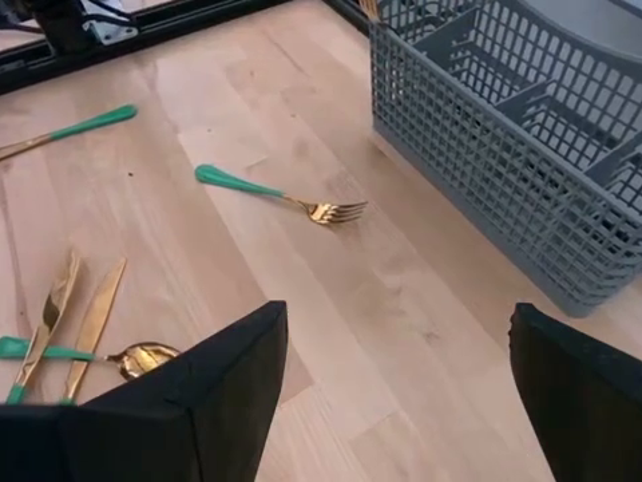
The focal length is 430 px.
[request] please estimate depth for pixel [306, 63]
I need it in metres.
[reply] 0.597 m
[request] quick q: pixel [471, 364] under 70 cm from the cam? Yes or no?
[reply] Yes
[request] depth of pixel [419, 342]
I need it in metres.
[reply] 0.347 m
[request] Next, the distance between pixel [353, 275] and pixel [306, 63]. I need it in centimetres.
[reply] 34.7 cm
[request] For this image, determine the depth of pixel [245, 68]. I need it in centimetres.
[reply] 60.4 cm
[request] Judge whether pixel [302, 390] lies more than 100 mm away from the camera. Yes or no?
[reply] Yes
